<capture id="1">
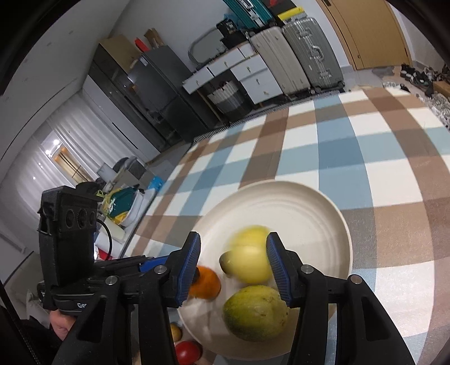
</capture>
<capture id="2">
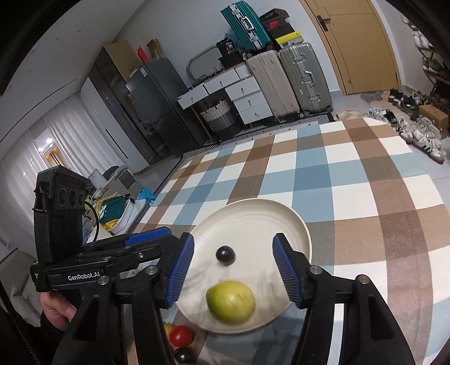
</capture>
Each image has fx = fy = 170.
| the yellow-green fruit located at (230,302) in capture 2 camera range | 0.164m |
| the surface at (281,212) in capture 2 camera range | 0.286m |
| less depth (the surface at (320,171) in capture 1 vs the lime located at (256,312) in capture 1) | the lime located at (256,312) in capture 1 |
